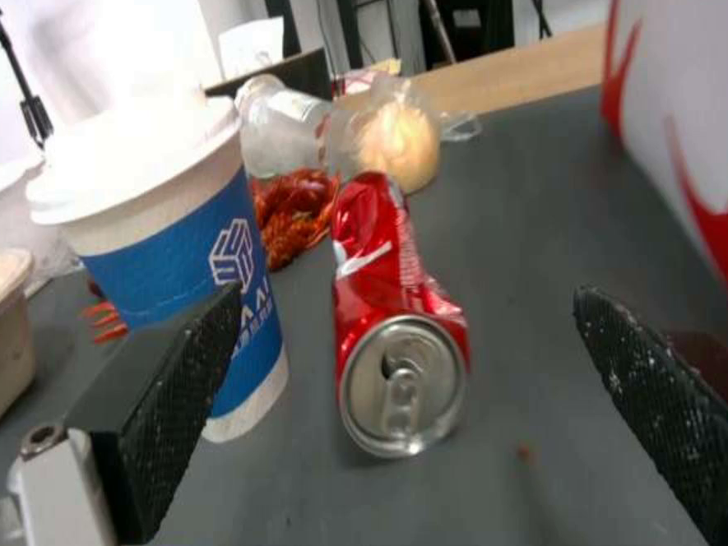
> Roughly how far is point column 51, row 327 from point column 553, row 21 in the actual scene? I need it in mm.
2641 mm
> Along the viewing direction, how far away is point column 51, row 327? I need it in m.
0.373 m
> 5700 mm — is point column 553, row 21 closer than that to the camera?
yes
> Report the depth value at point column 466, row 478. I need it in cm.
15.9 cm
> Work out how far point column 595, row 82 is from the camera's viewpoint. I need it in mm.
419 mm
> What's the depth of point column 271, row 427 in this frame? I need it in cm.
21.0 cm
